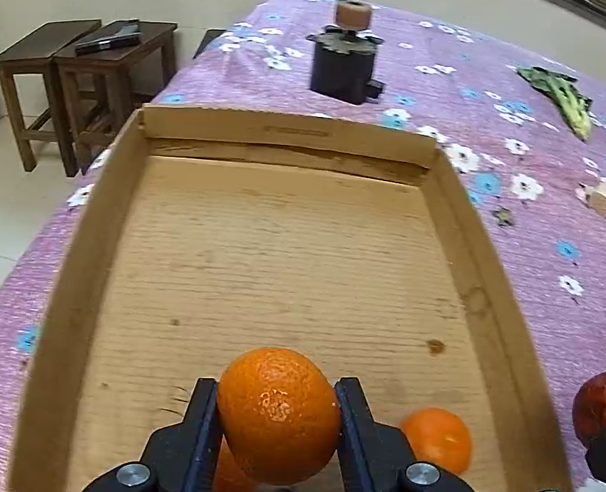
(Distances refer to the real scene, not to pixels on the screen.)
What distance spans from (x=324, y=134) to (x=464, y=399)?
182mm

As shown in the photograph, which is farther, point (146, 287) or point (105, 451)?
point (146, 287)

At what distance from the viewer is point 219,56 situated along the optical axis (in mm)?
406

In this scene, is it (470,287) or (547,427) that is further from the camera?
(470,287)

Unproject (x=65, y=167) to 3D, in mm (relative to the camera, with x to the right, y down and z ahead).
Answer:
(-835, -293, 1384)

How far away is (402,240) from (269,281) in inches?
3.58

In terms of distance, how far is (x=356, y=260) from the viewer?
0.245 m

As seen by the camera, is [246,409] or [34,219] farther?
[34,219]

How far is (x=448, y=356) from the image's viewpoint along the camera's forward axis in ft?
0.692

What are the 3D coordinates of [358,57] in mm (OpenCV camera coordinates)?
(50, -165, 359)

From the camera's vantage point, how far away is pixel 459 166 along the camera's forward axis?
13.10 inches

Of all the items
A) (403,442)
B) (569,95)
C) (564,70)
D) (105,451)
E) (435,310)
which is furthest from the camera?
(564,70)

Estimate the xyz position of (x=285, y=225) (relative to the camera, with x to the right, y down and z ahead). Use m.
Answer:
(-0.010, -0.012, 0.253)

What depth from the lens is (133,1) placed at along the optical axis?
1276 mm

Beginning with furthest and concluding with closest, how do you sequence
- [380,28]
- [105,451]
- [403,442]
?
1. [380,28]
2. [105,451]
3. [403,442]

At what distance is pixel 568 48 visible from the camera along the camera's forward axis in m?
1.149

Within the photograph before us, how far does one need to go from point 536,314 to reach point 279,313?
0.525 ft

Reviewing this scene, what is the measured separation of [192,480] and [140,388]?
0.353 feet

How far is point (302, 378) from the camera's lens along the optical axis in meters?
0.102

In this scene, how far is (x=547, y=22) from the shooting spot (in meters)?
1.113

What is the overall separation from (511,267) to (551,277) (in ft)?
0.110

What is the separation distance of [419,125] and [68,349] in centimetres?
33.1

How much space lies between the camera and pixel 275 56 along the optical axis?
1.441 ft
